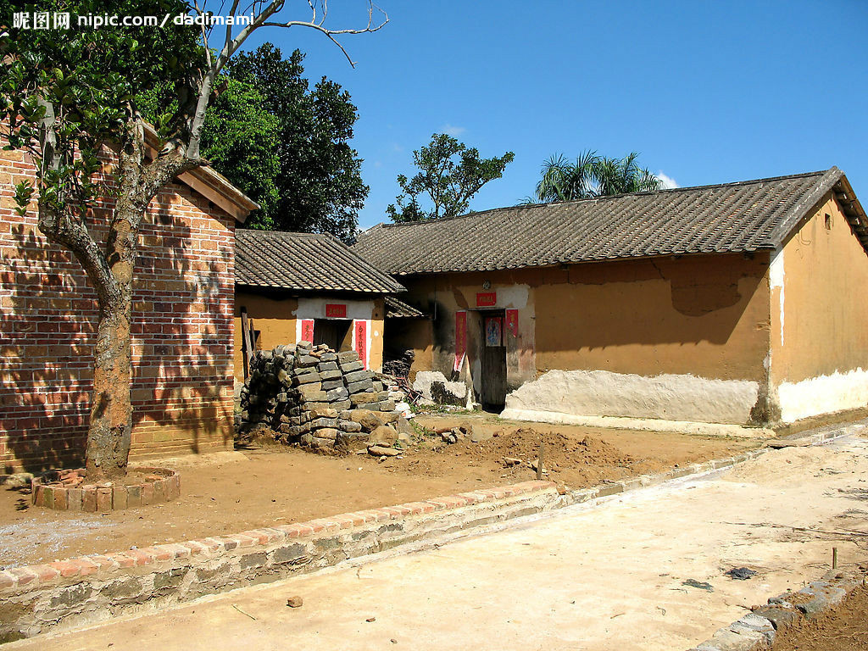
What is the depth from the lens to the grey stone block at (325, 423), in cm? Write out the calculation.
Edge pixels: (311, 423), (336, 422)
Physical span across the view ≈ 38.6 cm
Span in pixels = √((336 - 311)² + (423 - 422)²) = 25 px
Focal length ≈ 720 px
Depth = focal length · physical span / span in pixels = 720 · 38.6 / 25 = 1111.7 cm
